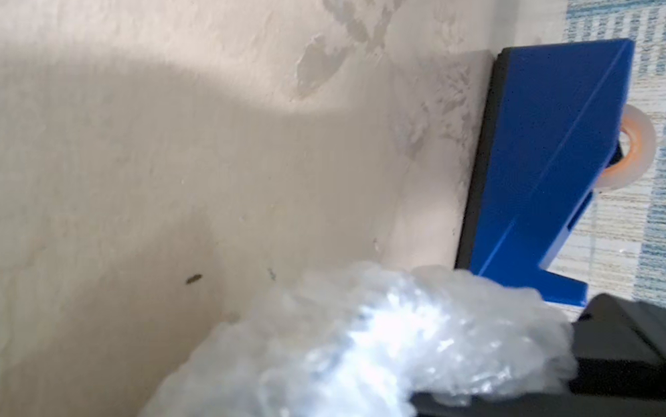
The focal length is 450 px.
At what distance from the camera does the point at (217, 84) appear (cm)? 10.3 cm.
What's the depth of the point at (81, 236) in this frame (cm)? 7.4 cm.
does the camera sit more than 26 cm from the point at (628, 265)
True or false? True.
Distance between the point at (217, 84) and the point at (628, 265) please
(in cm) 65.9 cm.
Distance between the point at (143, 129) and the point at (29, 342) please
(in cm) 4.4 cm.
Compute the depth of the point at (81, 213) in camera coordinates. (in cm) 7.4 cm.
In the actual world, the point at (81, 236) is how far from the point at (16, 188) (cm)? 1.5 cm.
